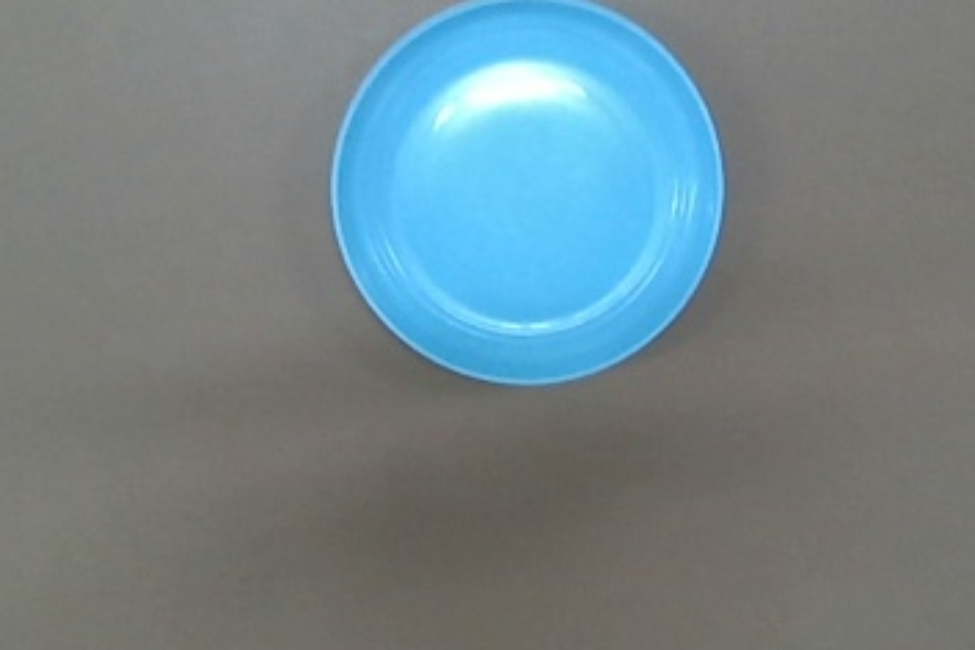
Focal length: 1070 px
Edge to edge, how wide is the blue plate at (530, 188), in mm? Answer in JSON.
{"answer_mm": 199}
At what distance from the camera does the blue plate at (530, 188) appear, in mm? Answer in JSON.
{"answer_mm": 554}
